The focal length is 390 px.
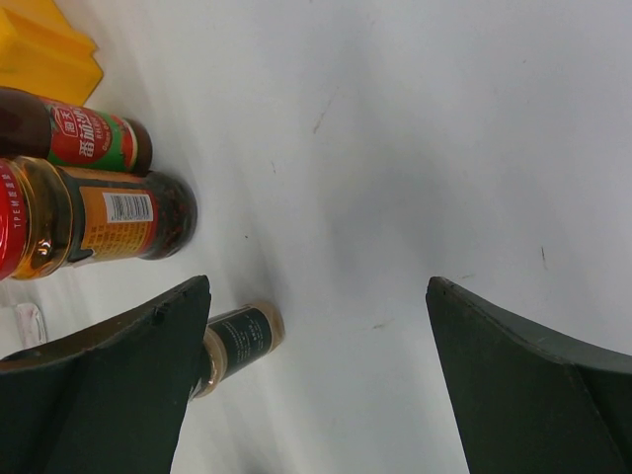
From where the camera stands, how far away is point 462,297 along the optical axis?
0.117 metres

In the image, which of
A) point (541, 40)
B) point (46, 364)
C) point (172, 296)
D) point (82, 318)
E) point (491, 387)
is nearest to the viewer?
point (46, 364)

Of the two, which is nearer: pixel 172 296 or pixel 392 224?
pixel 172 296

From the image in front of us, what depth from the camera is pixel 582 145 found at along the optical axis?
0.655ft

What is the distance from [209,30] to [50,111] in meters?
0.121

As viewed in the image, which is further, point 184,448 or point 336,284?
point 184,448

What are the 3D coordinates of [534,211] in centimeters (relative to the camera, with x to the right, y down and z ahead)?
(11.7, -1.5, 20.9)

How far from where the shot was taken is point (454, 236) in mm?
225

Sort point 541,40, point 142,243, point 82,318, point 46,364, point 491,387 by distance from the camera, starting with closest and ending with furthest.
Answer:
point 46,364 → point 491,387 → point 541,40 → point 142,243 → point 82,318

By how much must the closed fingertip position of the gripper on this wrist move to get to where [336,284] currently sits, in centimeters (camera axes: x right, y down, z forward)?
(1.2, 1.3, 10.5)

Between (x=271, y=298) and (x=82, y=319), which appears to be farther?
(x=82, y=319)

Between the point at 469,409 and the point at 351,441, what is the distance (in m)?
0.174

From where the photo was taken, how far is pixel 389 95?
23.4 centimetres

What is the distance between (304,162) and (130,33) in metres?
0.188

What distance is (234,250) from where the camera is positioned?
28.2cm

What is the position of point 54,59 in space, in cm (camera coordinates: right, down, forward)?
(-19.8, -13.4, 28.5)

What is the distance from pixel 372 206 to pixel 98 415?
7.52 inches

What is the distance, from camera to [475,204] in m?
0.220

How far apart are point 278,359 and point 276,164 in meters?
0.137

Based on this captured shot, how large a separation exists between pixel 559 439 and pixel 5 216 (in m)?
0.211

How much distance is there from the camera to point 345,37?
9.54 inches

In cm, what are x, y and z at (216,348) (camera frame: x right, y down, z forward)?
(-5.5, 5.8, 20.5)

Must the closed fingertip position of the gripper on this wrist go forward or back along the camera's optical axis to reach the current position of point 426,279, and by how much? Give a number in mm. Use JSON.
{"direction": "forward", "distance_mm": 83}

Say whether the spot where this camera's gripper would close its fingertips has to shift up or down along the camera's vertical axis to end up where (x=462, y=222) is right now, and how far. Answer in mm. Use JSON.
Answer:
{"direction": "up", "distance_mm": 27}

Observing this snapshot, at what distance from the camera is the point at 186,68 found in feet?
0.945

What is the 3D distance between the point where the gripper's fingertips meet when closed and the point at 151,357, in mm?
67

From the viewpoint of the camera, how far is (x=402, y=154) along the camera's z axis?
23.4 centimetres
